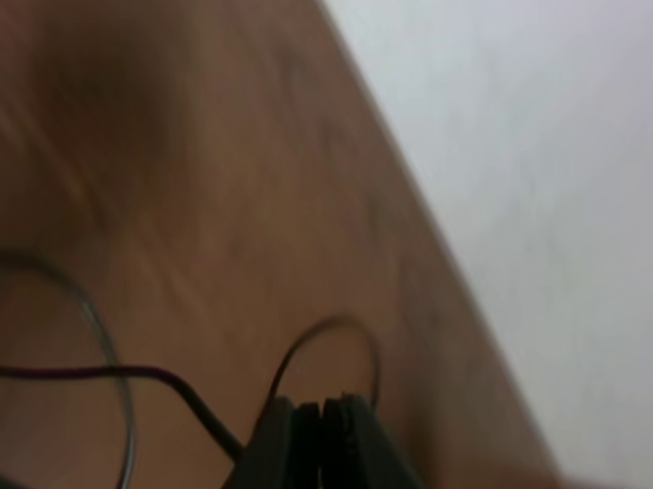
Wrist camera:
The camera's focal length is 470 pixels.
what depth is the surface at 130,228 at
In inches, please. Leave out the unit. 13.1
From this vantage point, how far off is the surface at 383,290? In inches, please. Leave out the unit. 22.6
For this image, determine the depth of the surface at 97,381. In inches, please. Leave out the unit. 12.3
Say the depth of the surface at 487,205. In inches, please. Leave out the unit. 23.6
Depth to the surface at 611,129, please. In inches, please. Leave out the unit. 18.3
What is the distance between the camera and the surface at 413,457? In inches, please. Leave out the unit. 24.2
